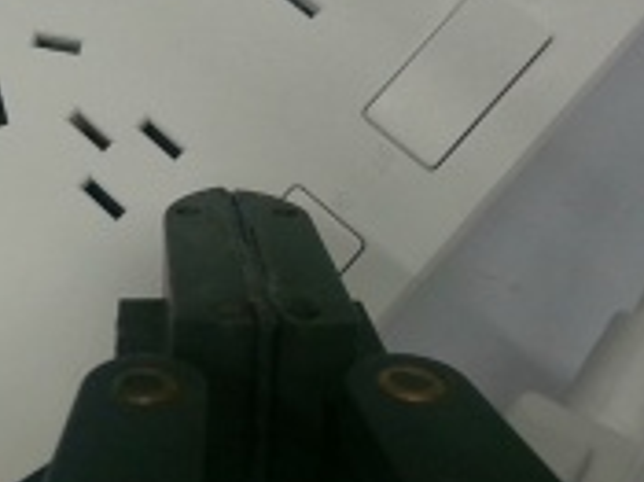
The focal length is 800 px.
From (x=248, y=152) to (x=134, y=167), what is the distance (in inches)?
0.68

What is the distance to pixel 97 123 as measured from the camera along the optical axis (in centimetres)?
11.7

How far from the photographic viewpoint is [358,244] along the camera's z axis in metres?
0.12

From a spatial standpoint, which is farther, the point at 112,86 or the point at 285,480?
the point at 112,86

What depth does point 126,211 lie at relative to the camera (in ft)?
0.38

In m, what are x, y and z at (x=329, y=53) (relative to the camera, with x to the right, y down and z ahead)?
(0.001, -0.029, 0.124)

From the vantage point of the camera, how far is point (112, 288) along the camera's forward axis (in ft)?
0.37

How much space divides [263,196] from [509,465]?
53 millimetres

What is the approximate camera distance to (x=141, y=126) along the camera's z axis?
0.12 m

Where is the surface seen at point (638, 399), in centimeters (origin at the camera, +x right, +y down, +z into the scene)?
(4.1, 2.1, 11.7)

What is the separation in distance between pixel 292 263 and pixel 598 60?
68 mm

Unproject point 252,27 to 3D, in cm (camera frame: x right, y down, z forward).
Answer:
(-1.1, -3.3, 12.4)

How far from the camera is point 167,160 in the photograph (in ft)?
0.39

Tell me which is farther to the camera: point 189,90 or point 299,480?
point 189,90

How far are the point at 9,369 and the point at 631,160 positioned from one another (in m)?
0.11

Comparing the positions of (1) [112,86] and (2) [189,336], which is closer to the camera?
(2) [189,336]

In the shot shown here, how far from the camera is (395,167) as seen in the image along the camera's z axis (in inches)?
4.77

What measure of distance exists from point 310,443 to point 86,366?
0.04 metres

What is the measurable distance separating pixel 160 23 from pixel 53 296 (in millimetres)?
46

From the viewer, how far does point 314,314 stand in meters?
0.08

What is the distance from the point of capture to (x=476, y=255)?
14.6 cm
